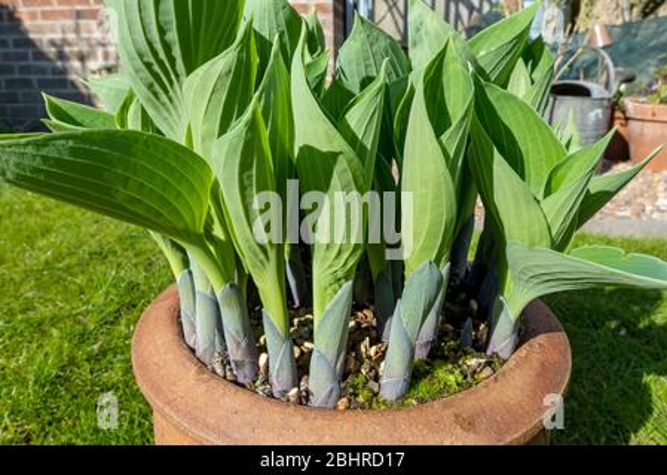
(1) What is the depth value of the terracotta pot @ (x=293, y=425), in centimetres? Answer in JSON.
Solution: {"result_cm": 68}
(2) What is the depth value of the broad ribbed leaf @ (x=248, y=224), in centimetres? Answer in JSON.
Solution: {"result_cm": 66}
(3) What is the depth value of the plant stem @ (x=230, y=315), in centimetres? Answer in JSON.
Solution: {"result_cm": 74}
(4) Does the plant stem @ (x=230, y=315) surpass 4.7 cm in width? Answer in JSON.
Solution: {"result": false}
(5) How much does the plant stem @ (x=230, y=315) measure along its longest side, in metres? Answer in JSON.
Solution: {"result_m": 0.13}
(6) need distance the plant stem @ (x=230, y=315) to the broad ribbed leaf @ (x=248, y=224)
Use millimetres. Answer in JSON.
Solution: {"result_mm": 116}
